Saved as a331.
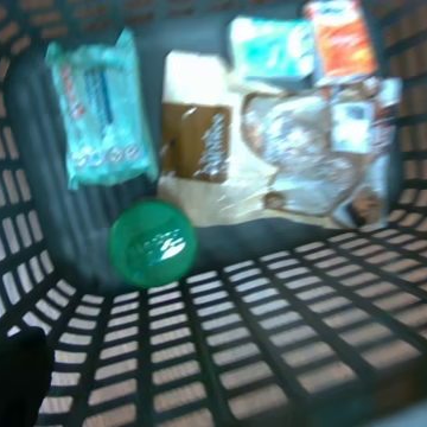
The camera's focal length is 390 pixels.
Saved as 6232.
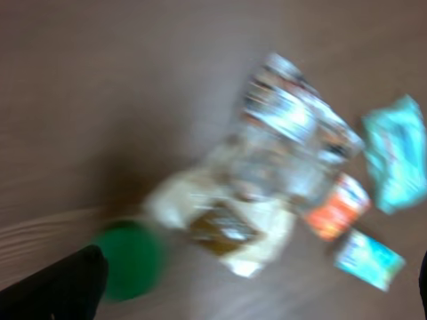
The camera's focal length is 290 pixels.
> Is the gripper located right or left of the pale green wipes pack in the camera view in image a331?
right
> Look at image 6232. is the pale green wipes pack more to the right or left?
right
